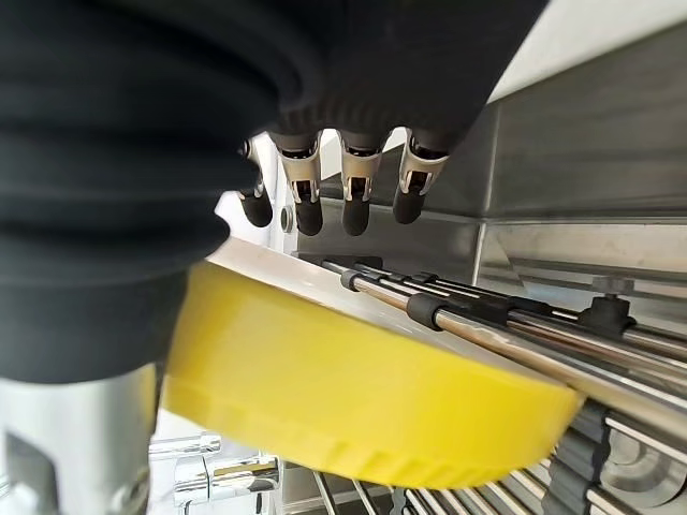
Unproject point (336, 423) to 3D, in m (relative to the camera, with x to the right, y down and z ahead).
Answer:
(0.002, 0.035, 0.081)

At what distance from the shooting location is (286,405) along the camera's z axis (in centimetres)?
8.2

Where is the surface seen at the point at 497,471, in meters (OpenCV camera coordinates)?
(0.047, 0.054, 0.095)

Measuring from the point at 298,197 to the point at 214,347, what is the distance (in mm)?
97

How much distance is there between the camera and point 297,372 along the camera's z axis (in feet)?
0.262

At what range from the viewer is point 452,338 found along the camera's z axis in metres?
0.139

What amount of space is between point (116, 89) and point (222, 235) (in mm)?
29

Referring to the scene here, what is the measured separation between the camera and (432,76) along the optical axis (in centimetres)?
6.7

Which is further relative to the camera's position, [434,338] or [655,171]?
[655,171]

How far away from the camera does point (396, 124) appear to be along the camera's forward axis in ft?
0.273

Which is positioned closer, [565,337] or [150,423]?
[150,423]

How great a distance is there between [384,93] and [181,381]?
0.082 m

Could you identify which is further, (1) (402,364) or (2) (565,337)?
(2) (565,337)

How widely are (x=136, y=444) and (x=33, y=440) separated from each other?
1.8 centimetres

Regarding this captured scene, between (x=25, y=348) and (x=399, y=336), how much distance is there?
0.070 m

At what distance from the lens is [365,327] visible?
3.05 inches

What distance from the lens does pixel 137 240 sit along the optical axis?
51 mm

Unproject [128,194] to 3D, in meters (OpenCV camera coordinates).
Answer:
(-0.028, -0.011, 0.047)

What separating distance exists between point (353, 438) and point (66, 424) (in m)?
0.059

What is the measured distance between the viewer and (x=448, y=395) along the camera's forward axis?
0.081 meters

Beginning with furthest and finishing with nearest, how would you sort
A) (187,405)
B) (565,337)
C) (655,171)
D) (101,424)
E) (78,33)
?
(655,171) > (565,337) > (187,405) > (101,424) > (78,33)

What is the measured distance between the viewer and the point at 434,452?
8.4 cm

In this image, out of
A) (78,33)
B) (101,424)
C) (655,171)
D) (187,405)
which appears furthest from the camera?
(655,171)
